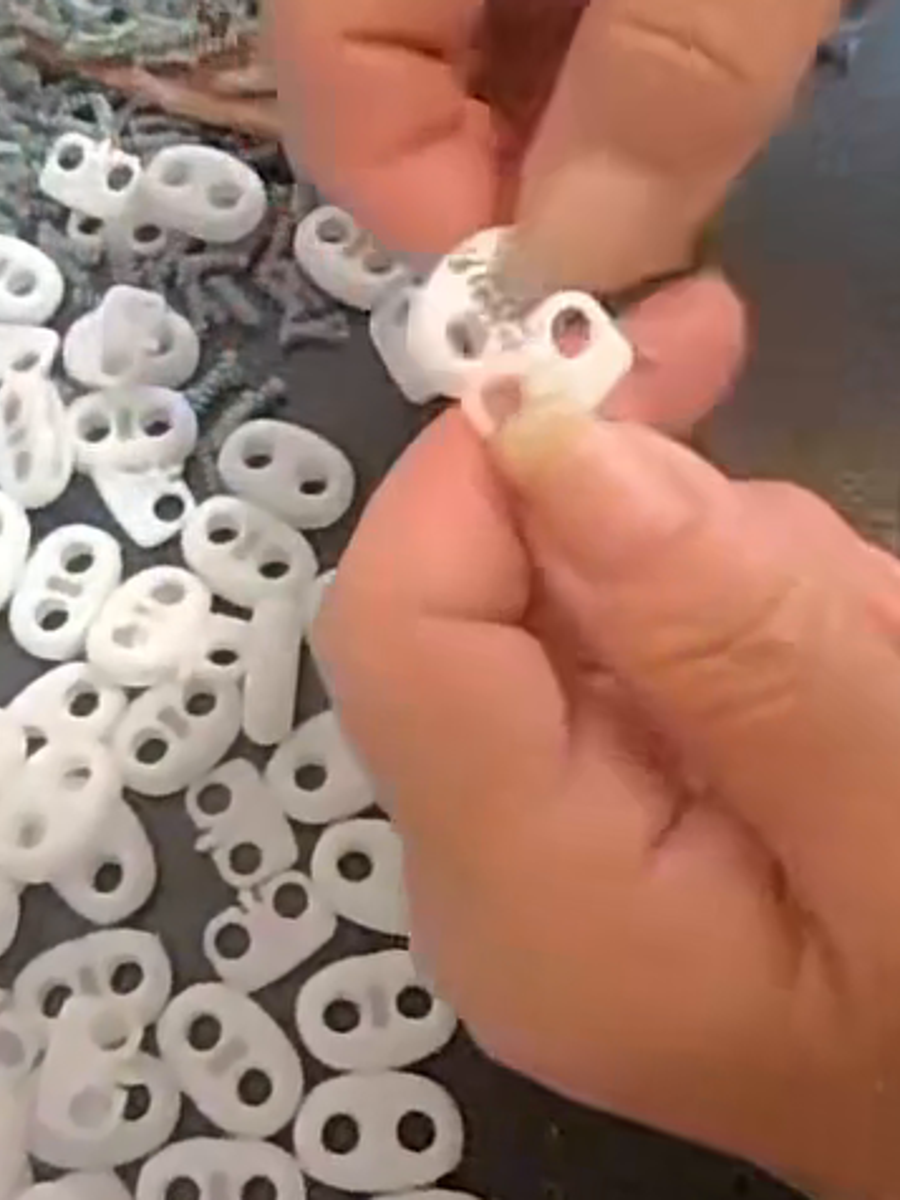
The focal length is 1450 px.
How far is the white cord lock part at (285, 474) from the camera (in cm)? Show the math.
Endpoints: (227, 438), (350, 504)
True span ≈ 2.3 cm
Span in the image = √((350 − 227)² + (504 − 438)²) = 140 px
Distance = focal length × true span / span in the image = 1450 × 2.3 / 140 = 23.8 cm
